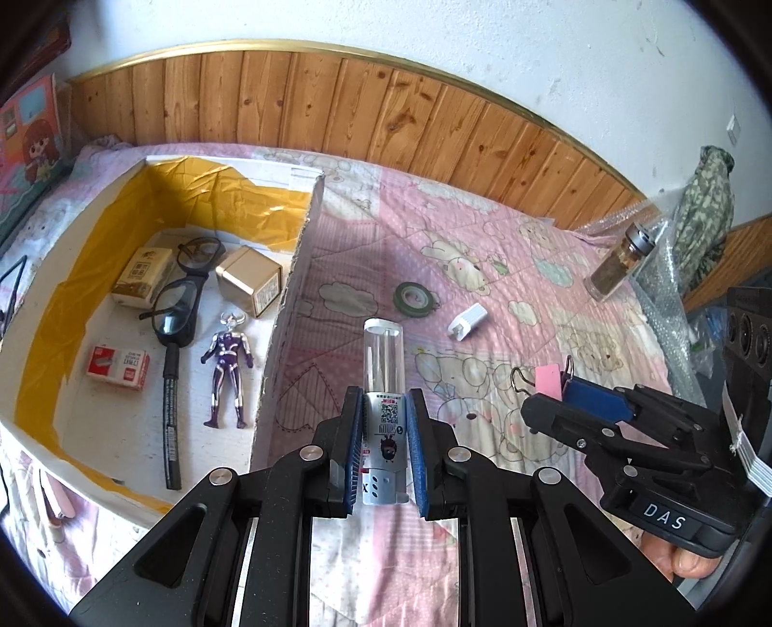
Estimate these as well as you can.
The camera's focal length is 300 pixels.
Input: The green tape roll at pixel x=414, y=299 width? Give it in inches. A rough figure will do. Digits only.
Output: 2
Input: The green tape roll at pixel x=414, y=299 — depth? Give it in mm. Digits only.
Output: 357
